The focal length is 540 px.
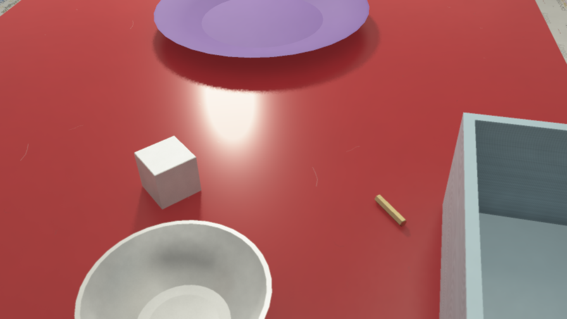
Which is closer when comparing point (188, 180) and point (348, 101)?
point (188, 180)

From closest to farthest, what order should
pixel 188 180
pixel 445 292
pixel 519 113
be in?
1. pixel 445 292
2. pixel 188 180
3. pixel 519 113

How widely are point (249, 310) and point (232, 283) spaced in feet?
0.091

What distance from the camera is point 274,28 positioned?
26.53 inches

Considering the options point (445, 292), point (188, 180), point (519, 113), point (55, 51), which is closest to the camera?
point (445, 292)

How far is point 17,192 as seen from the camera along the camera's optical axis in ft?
1.493

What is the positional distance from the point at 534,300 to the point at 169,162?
0.278m

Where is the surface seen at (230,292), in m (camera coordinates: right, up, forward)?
(-0.036, -0.088, 0.361)

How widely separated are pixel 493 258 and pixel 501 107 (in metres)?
0.205

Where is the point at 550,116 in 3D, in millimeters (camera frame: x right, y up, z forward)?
(257, 42, 523)

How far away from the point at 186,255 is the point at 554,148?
0.858ft

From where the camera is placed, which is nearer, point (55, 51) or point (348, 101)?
point (348, 101)

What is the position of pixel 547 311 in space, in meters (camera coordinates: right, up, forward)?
(0.170, -0.098, 0.350)

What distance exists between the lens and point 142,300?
1.177ft

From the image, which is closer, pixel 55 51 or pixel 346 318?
pixel 346 318

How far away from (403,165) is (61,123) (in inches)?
12.99

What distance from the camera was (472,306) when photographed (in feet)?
0.833

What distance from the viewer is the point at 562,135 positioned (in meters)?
0.362

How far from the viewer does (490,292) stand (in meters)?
0.362

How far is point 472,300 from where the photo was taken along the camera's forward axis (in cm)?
25.7

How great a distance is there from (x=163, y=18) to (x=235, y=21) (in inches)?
3.51

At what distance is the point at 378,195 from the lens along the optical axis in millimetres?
433

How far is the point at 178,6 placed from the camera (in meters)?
0.707
